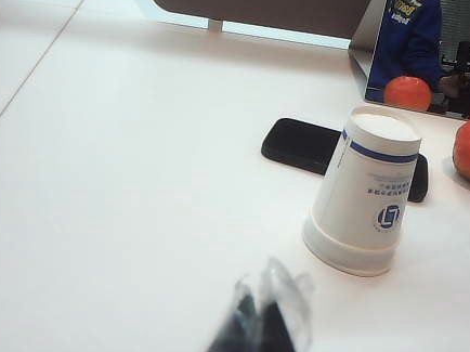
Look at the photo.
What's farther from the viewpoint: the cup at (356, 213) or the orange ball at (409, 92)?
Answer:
the orange ball
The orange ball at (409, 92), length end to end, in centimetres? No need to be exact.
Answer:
6 centimetres
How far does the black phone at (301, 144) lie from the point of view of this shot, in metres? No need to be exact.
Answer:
0.48 metres
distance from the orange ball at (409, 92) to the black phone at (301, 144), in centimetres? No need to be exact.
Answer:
22 centimetres
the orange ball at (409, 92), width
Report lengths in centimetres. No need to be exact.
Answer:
4 centimetres
